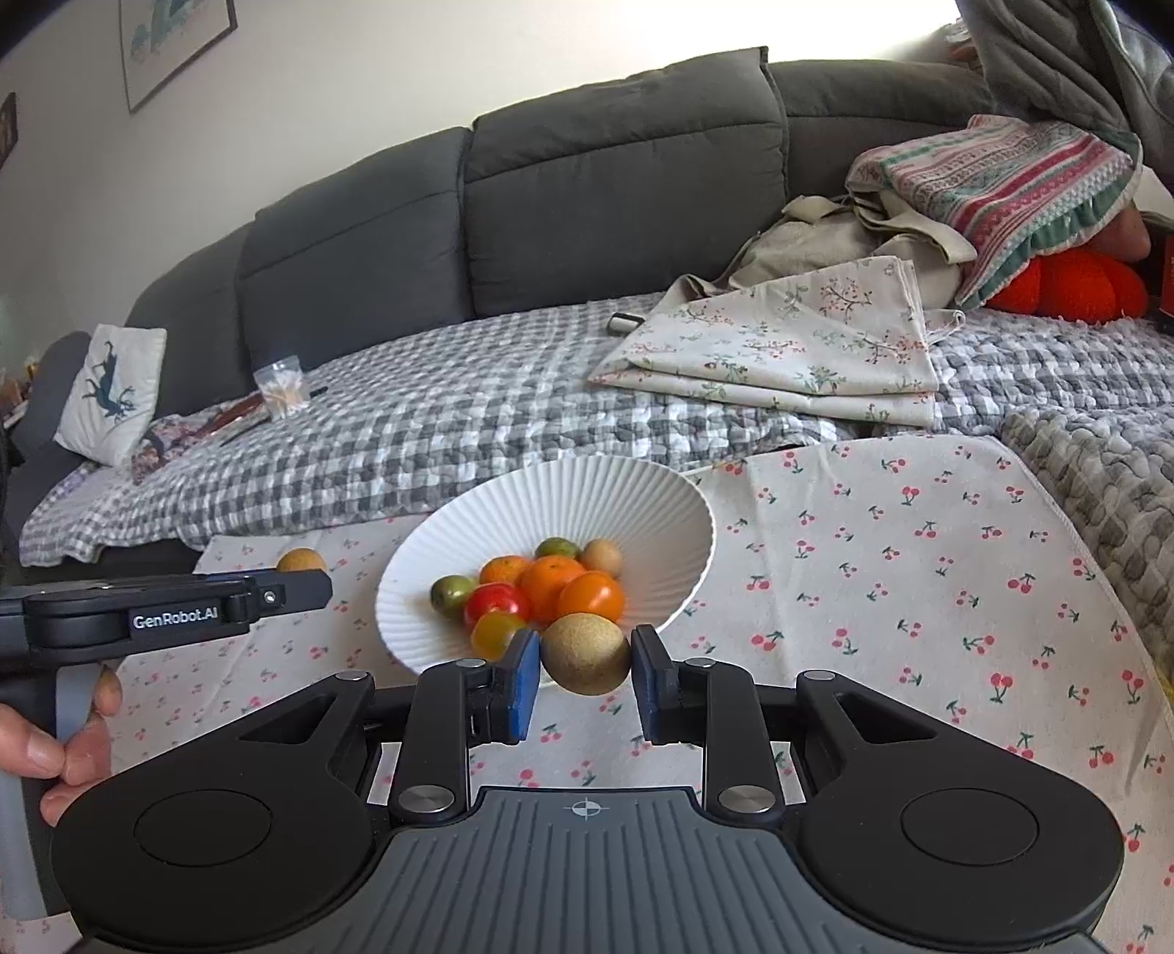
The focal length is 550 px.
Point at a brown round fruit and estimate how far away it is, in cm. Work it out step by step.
Pixel: (585, 647)
Opposite edges: (585, 613), (585, 695)
Size in pixels = 695 - 613 = 82 px
Physical size ~ 2.1 cm
Depth = focal length * physical size / size in pixels = 550 * 2.1 / 82 = 14.1 cm
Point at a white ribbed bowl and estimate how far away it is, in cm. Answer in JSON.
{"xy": [646, 508], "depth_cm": 36.2}
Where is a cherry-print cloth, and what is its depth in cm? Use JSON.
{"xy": [919, 568], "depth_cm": 27.9}
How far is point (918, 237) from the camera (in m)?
0.442
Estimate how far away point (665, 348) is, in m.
0.498
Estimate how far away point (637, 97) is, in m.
0.746
